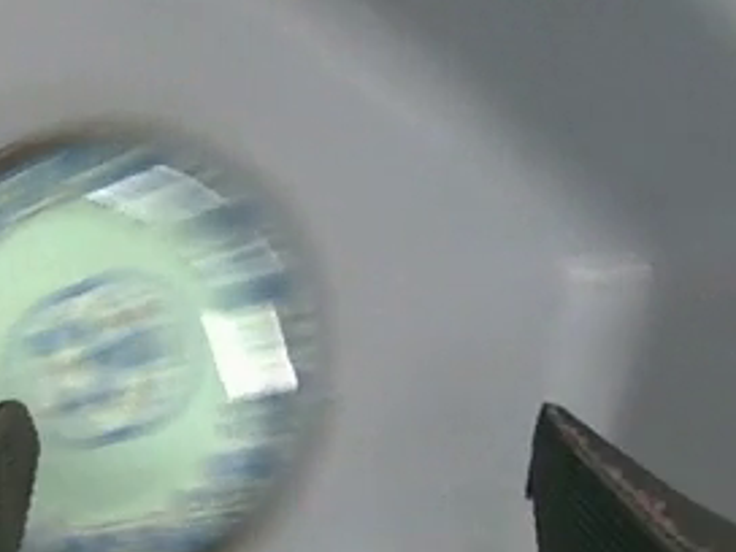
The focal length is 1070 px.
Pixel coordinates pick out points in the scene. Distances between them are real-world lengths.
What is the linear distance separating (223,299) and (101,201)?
5.9 centimetres

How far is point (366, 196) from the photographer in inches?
17.53

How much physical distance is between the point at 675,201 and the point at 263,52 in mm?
184

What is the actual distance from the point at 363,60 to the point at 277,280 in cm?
9.5

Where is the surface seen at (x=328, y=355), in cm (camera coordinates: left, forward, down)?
(1.6, 42.3, 3.2)

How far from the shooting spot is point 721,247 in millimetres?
458

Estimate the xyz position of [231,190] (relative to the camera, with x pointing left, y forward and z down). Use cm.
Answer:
(5.2, 40.4, -3.2)

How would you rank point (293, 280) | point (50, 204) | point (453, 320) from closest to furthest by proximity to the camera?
point (50, 204) < point (293, 280) < point (453, 320)

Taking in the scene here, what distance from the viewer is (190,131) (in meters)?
0.396

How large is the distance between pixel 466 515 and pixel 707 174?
0.570 feet

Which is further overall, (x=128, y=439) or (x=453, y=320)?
(x=453, y=320)

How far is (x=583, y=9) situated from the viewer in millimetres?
366

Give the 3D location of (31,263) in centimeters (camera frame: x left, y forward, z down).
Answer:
(11.3, 35.1, -0.4)

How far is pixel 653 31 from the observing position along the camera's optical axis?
36.6cm

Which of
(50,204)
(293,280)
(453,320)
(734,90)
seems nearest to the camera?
(50,204)

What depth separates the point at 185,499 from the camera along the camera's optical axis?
37.6 cm

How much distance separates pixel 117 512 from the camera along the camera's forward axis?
1.178 ft

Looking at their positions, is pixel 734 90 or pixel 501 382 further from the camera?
pixel 501 382

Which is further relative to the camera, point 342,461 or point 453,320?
point 453,320

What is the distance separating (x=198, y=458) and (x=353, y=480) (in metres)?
0.071

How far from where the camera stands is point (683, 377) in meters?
0.453

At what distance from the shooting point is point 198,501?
37.9 centimetres

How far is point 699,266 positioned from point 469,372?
0.109 metres
